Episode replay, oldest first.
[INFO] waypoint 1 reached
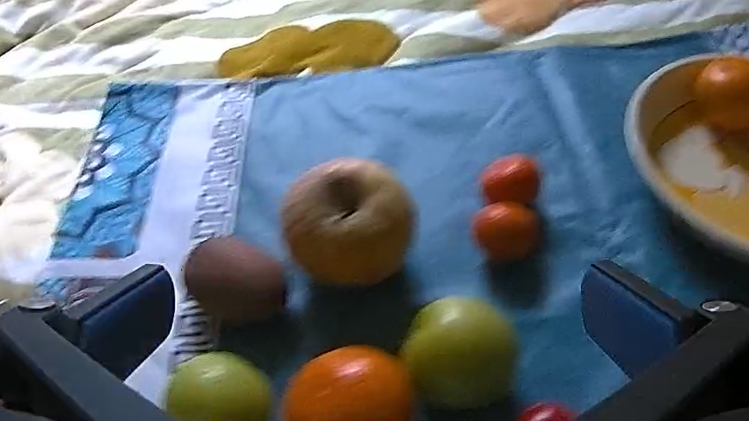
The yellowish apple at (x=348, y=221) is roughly 71 millimetres across.
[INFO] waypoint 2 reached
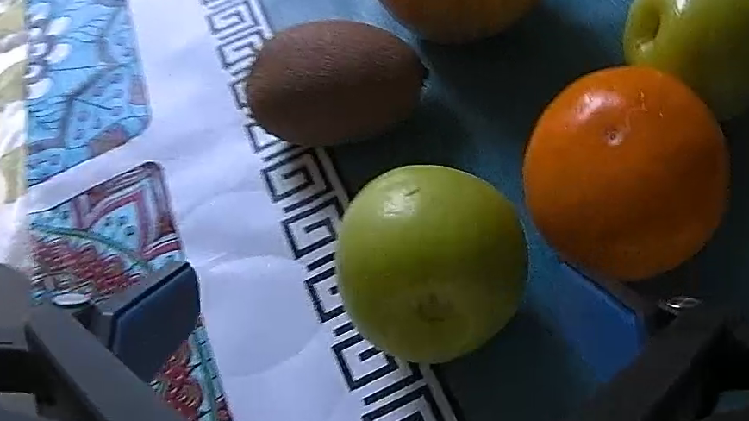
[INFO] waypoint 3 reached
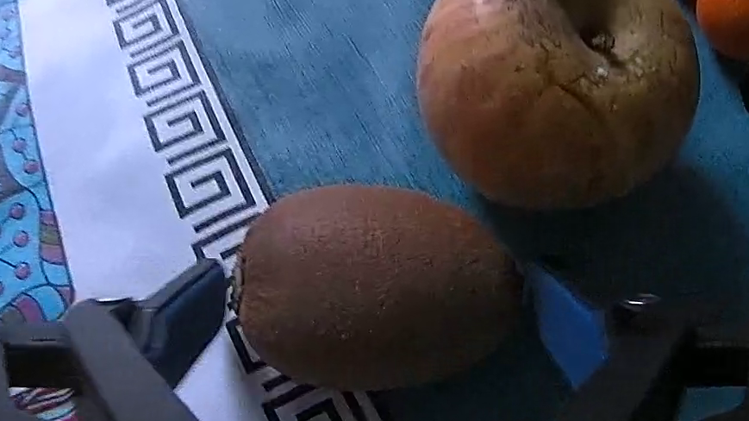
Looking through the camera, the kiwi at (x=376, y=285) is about 124 millimetres away.
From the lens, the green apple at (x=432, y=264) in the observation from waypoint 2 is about 152 millimetres away.
